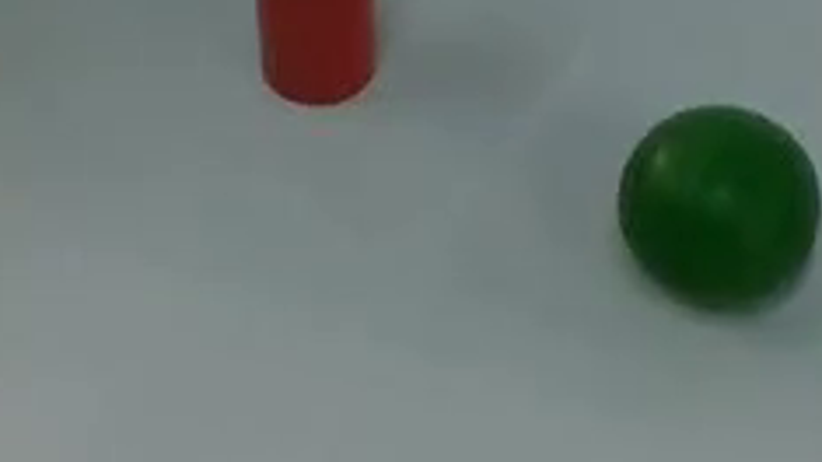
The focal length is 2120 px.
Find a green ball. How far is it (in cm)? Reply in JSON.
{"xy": [718, 204], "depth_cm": 46.0}
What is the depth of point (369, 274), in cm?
49.5
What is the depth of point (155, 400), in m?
0.475
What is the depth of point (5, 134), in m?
0.528
